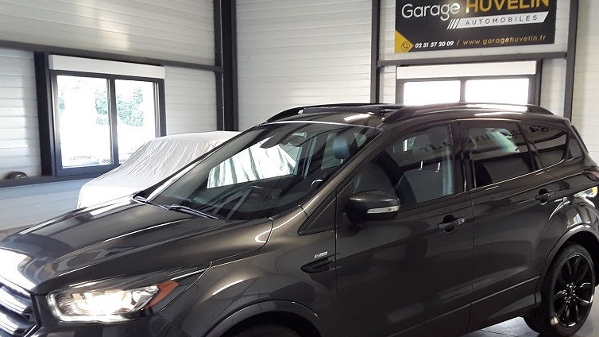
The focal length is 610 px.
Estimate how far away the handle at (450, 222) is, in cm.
339.5
